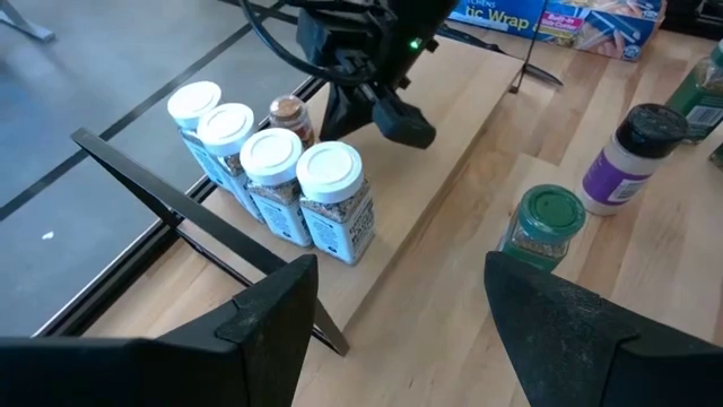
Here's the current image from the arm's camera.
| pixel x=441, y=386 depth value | 0.302m |
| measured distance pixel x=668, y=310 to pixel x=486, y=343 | 0.165m |
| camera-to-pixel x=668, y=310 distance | 0.319m |
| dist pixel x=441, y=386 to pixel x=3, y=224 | 1.943m |
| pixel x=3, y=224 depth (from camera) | 1.485m |
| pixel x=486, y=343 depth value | 0.317m |
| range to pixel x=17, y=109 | 1.913m |
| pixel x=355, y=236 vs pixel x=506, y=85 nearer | pixel x=355, y=236 |
